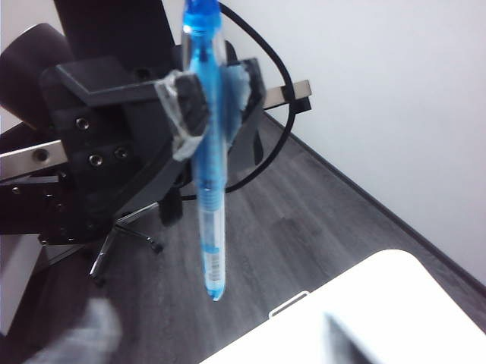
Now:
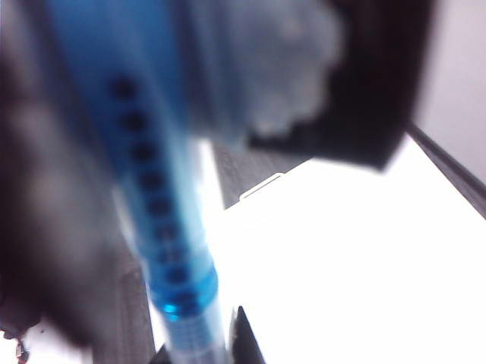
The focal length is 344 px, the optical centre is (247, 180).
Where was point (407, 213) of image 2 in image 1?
[427, 349]
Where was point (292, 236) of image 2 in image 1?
out of view
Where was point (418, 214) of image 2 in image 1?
[436, 351]
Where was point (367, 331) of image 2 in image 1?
out of view
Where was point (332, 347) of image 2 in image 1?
out of view
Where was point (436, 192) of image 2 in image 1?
[450, 329]
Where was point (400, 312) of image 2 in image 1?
out of view
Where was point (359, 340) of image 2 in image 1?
out of view
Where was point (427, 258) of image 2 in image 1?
out of view
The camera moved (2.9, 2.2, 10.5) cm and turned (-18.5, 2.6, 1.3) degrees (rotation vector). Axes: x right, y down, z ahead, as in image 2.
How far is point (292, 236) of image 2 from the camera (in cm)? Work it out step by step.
Match in image 1: out of view, so can't triangulate
Depth by eye: about 49.8 cm
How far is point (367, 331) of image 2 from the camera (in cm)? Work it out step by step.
Match in image 1: out of view, so can't triangulate
Depth by eye: about 38.8 cm
